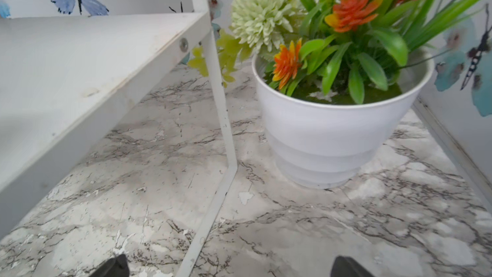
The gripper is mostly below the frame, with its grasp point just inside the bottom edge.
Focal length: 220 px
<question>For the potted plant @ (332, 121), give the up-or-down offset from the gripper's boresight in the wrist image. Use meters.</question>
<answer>0.036 m up.</answer>
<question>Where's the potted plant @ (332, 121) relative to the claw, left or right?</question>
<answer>Right.</answer>
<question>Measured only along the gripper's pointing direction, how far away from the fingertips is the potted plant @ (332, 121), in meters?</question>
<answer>0.078 m.</answer>
